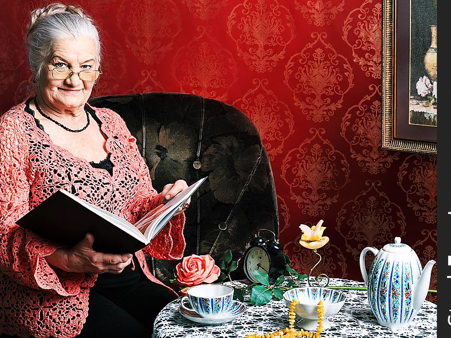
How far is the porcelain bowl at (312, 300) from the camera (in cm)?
143.6
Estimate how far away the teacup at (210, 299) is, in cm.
137.6
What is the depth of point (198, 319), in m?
1.401
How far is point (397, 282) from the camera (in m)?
1.304
